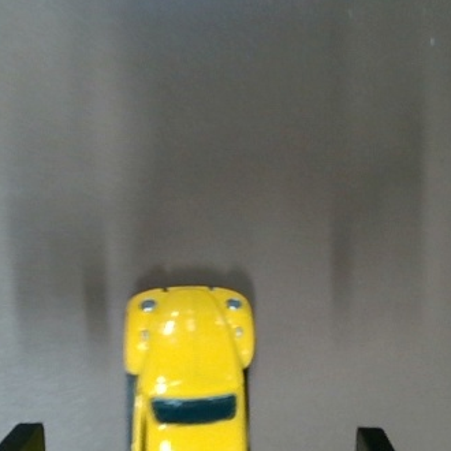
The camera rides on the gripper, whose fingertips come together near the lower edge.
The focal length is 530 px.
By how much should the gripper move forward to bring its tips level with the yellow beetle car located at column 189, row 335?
0.8 inches
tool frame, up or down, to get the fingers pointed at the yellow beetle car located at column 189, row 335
up
